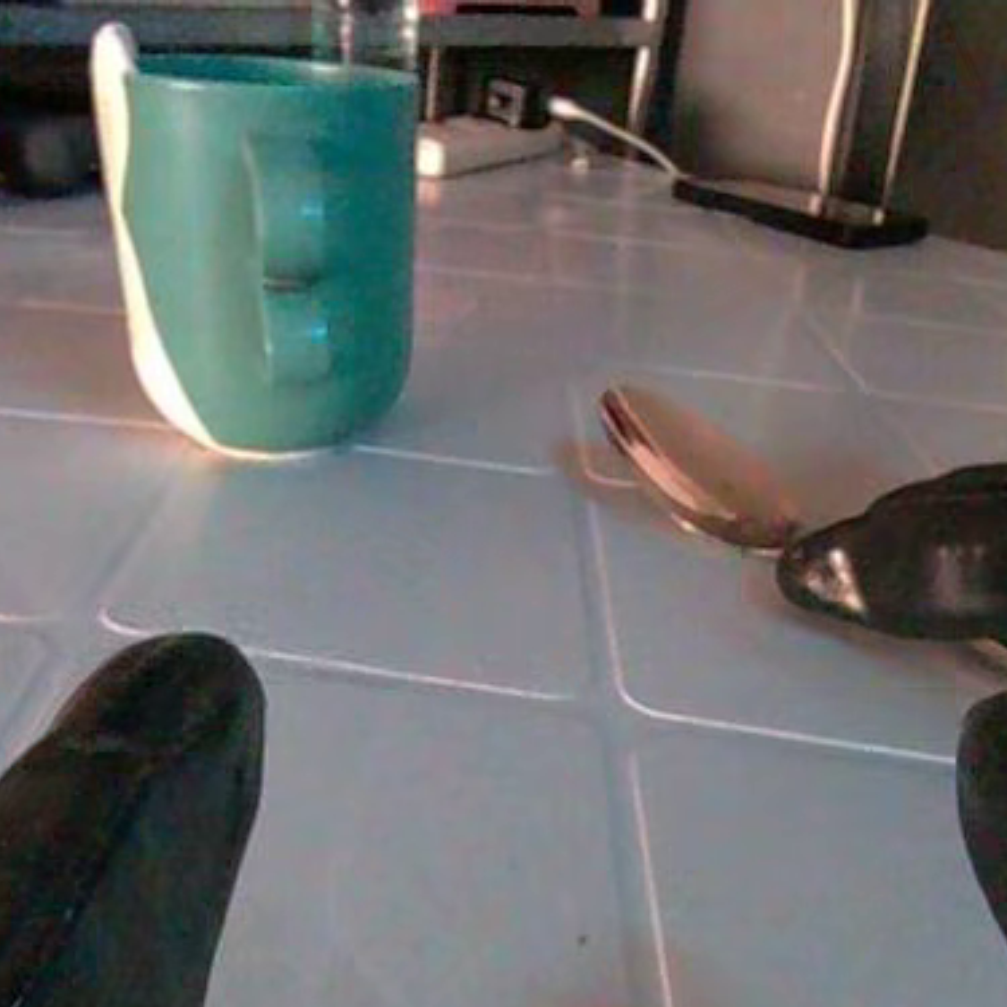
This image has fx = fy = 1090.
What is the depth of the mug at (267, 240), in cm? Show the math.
True size: about 7.6 cm
Opposite edges: (112, 237), (416, 244)
Apparent size = sqrt((416 - 112)^2 + (244 - 237)^2) = 304 px
Depth = focal length * true size / apparent size = 1090 * 7.6 / 304 = 27.2 cm
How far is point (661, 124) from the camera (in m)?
0.898
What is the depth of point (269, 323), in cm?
26.4
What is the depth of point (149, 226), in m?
0.261
